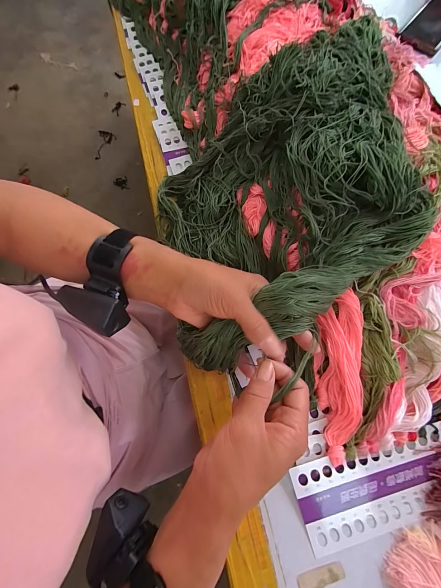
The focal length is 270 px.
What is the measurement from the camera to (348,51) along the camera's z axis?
33.3cm

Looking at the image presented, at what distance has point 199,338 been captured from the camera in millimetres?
266

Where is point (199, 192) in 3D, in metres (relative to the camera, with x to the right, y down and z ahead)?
(-0.027, -0.135, 0.352)

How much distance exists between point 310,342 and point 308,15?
509mm

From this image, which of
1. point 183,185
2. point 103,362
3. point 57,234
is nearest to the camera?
point 57,234

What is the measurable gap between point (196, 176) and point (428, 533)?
1.557 feet

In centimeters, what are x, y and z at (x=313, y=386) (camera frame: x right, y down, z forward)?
(10.5, 10.3, 30.3)

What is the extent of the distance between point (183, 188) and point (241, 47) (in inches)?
8.90

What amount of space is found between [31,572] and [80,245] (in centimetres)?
22.7

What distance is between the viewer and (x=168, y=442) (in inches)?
15.37

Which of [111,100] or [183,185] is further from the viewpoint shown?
[111,100]

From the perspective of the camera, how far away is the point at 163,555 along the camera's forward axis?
21.3 cm

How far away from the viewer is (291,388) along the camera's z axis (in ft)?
0.785

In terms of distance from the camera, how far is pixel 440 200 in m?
0.311

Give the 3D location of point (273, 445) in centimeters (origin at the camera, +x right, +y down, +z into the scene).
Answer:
(4.1, 11.5, 20.8)

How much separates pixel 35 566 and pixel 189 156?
1.435ft

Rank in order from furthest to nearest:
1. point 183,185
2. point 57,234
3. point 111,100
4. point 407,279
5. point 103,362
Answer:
point 111,100, point 183,185, point 103,362, point 407,279, point 57,234

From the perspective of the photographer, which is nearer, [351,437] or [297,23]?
[351,437]

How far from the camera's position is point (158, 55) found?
0.451 metres

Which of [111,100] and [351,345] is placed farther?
[111,100]

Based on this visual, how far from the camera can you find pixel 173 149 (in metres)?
0.409

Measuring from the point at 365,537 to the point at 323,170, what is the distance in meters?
0.380

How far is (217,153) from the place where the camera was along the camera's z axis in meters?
0.344
